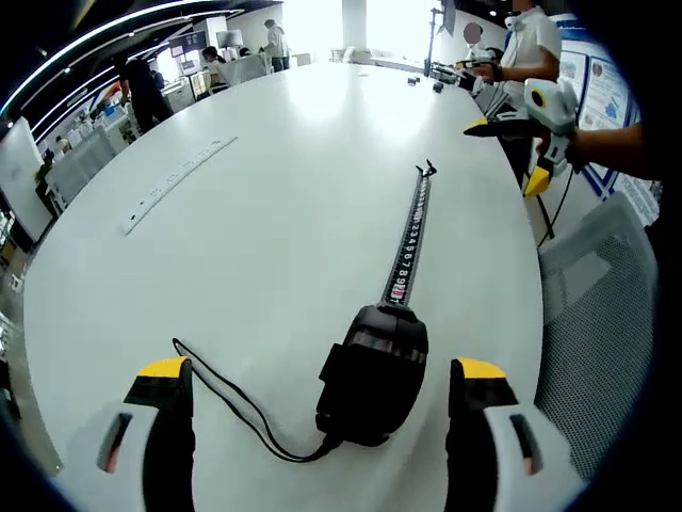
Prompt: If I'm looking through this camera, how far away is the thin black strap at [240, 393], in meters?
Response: approximately 0.143 meters

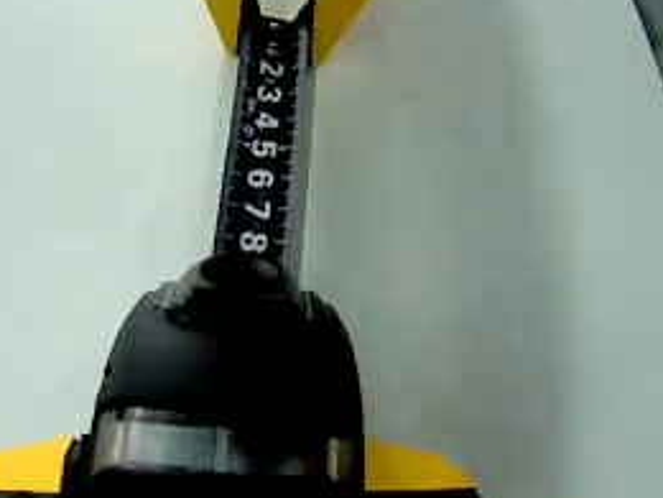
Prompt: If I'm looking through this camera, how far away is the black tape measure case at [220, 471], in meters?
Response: approximately 0.066 meters

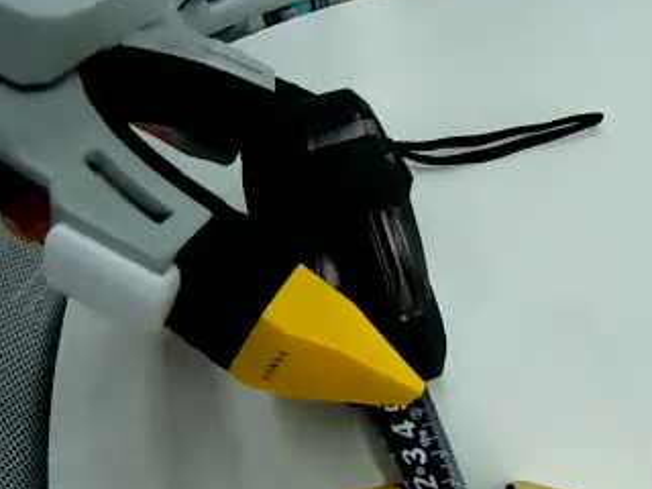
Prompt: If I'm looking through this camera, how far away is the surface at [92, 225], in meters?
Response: approximately 0.081 meters

